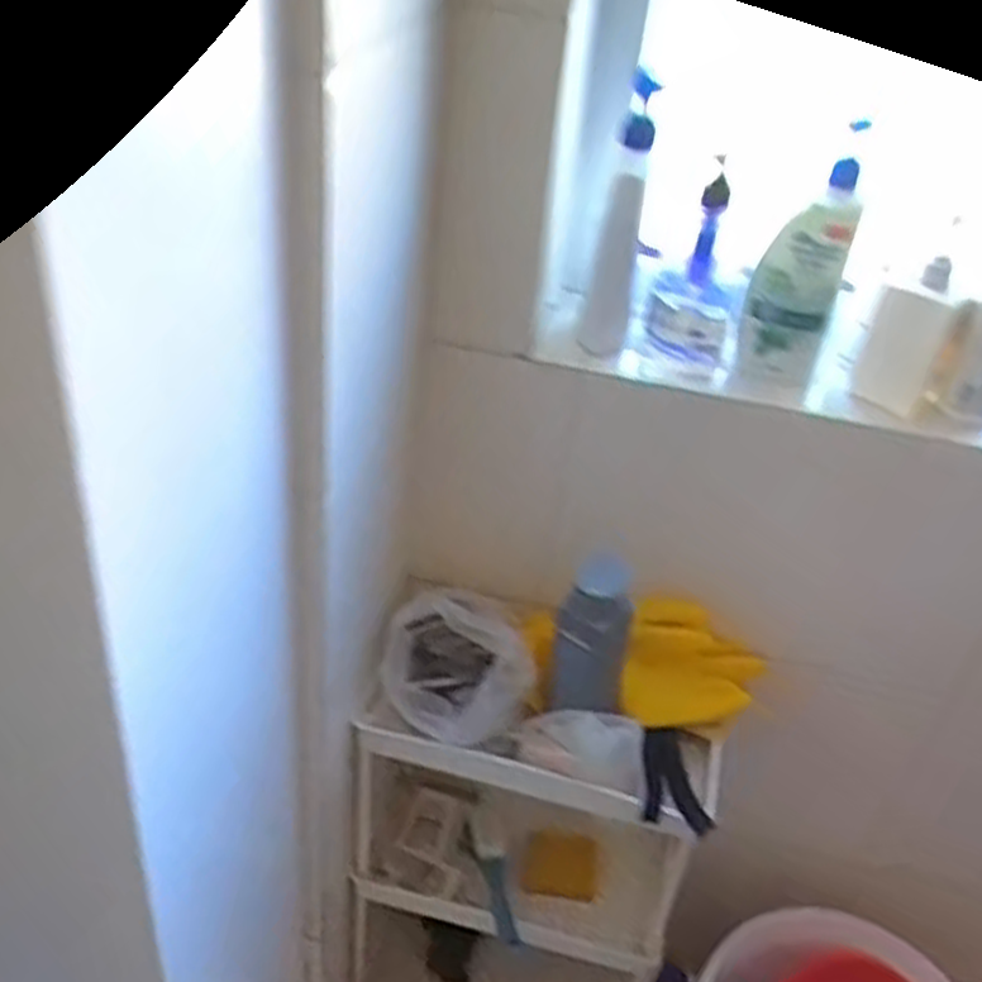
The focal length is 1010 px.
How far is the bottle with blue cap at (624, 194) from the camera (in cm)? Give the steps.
Opposite edges: (652, 75), (596, 357)
Actual span: about 26.8 cm
Span in the image = sqrt((652 - 596)^2 + (357 - 75)^2) = 288 px
Distance from the camera = focal length * actual span / span in the image = 1010 * 26.8 / 288 = 94.0 cm
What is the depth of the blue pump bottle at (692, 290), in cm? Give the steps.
Opposite edges: (722, 152), (677, 377)
Actual span: about 22.1 cm
Span in the image = sqrt((722 - 677)^2 + (377 - 152)^2) = 229 px
Distance from the camera = focal length * actual span / span in the image = 1010 * 22.1 / 229 = 97.5 cm
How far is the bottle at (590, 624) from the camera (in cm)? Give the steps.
Opposite edges: (603, 554), (580, 710)
Actual span: about 15.5 cm
Span in the image = sqrt((603 - 580)^2 + (710 - 554)^2) = 158 px
Distance from the camera = focal length * actual span / span in the image = 1010 * 15.5 / 158 = 99.1 cm
